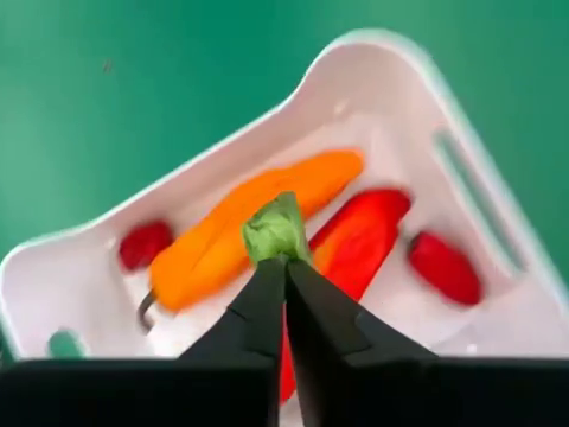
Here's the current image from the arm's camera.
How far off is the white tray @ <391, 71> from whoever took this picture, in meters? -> 0.147 m
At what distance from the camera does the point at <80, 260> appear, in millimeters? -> 193 mm
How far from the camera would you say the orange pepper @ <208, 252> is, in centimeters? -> 18.8 cm
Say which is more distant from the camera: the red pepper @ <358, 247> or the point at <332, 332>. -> the red pepper @ <358, 247>
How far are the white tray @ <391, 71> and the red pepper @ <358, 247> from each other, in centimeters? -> 7.3 cm
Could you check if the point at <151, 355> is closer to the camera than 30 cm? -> yep
